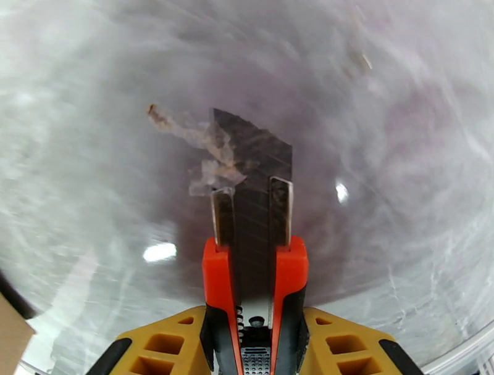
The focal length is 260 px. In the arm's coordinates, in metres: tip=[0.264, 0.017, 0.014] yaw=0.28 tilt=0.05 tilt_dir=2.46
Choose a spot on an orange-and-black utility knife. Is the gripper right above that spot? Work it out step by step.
Orange-and-black utility knife: at (254, 325)
Spot straight below the gripper: (259, 317)
Gap right in the image ≈ -0.002 m
Gap up in the image ≈ 0.005 m (as if seen from straight overhead; perspective puts the point's pixel below the landing spot)
Image right, in the arm's axes = (cos(yaw), sin(yaw)) = (cos(0.28), sin(0.28)) = (0.961, 0.276)
Image up, in the arm's axes = (-sin(yaw), cos(yaw)) = (-0.276, 0.961)
Move = gap right × image right + gap up × image up = -0.002 × (0.961, 0.276) + 0.005 × (-0.276, 0.961) = (-0.003, 0.004) m
New position = tip + move = (0.264, 0.017) + (-0.003, 0.004) = (0.261, 0.021) m
Distance to move = √((-0.003)² + 0.004²) = 0.005 m
Lined up (within 0.02 m)? 0.005 < 0.02, so yes
